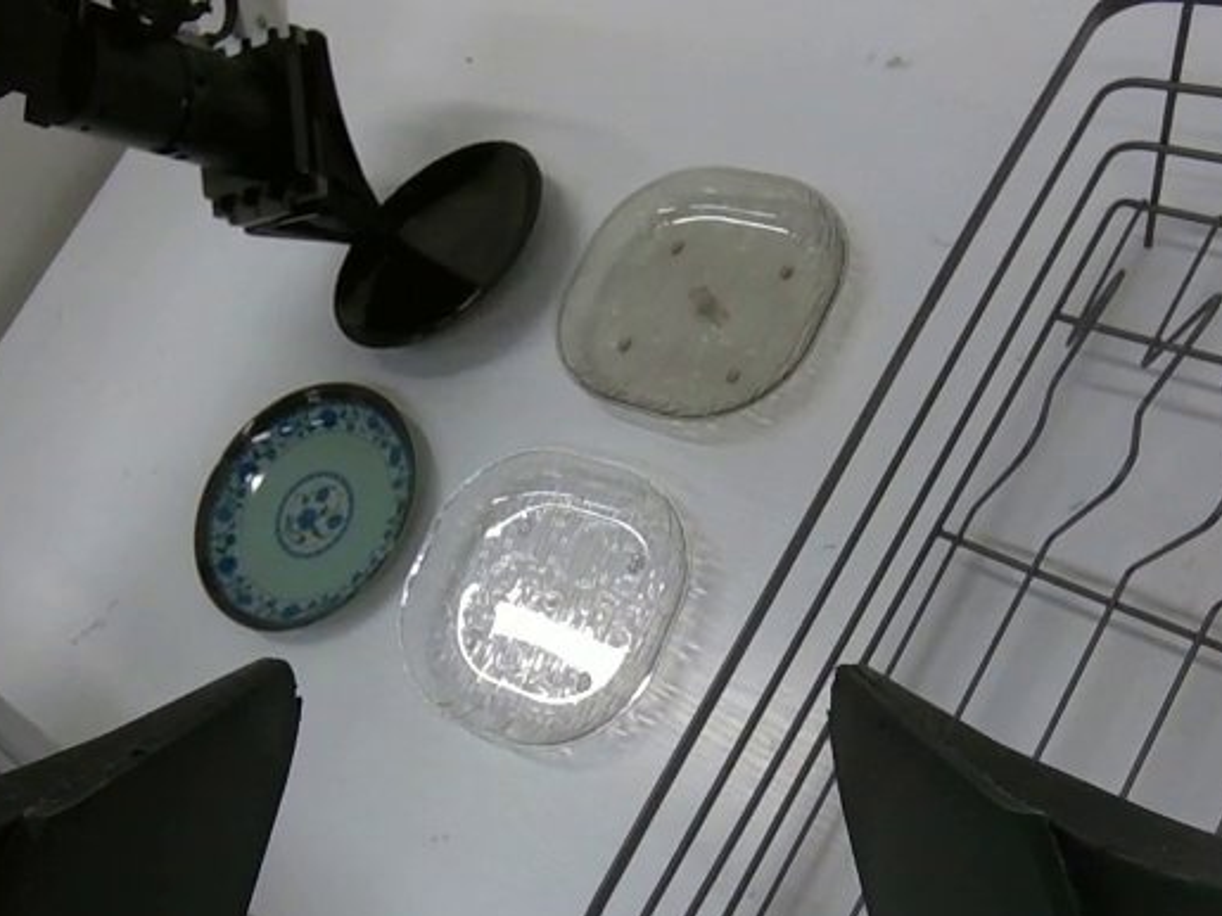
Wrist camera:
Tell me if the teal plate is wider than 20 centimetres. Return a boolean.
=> False
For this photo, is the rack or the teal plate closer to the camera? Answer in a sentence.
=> When the rack and the teal plate are compared by distance to the camera, the closer is the rack.
